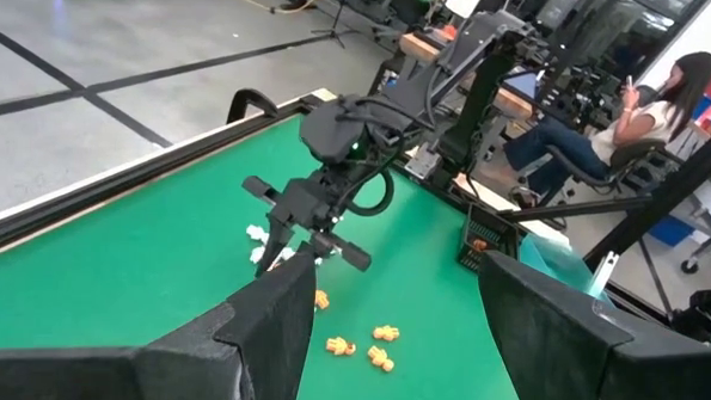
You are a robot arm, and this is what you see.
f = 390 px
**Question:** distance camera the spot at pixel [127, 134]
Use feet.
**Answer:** Approximately 6.0 feet.

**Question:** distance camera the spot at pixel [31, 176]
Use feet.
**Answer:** Approximately 4.8 feet.

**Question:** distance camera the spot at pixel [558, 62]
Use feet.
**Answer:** Approximately 7.7 feet.

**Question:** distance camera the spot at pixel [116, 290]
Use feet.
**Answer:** Approximately 1.4 feet.

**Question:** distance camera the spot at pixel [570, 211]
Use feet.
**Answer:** Approximately 2.5 feet.

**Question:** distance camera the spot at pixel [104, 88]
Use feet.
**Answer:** Approximately 6.6 feet.

